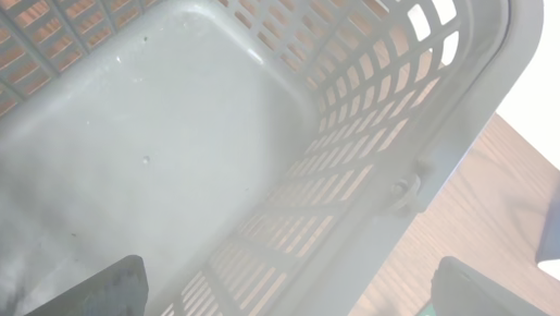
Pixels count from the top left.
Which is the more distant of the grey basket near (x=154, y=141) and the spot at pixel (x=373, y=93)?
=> Of the grey basket near (x=154, y=141) and the spot at pixel (x=373, y=93), the one sitting further away is the grey basket near (x=154, y=141).
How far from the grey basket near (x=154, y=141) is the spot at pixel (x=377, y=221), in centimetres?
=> The direct distance between the spot at pixel (x=377, y=221) and the grey basket near (x=154, y=141) works out to 29.1 centimeters.
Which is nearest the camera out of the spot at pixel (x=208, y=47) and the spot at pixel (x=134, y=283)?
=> Of the spot at pixel (x=208, y=47) and the spot at pixel (x=134, y=283), the lower depth value goes to the spot at pixel (x=134, y=283).
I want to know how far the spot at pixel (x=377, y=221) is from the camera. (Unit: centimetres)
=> From where the picture was taken, the spot at pixel (x=377, y=221) is about 13.2 centimeters away.
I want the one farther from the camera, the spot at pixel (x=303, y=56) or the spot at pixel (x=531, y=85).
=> In terms of distance to the camera, between the spot at pixel (x=303, y=56) and the spot at pixel (x=531, y=85) the larger belongs to the spot at pixel (x=531, y=85).
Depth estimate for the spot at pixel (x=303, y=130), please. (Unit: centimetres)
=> In camera coordinates, the spot at pixel (x=303, y=130) has a depth of 41.3 centimeters.
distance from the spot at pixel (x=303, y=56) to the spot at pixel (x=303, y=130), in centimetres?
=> The distance separating the spot at pixel (x=303, y=56) and the spot at pixel (x=303, y=130) is roughly 8.5 centimeters.
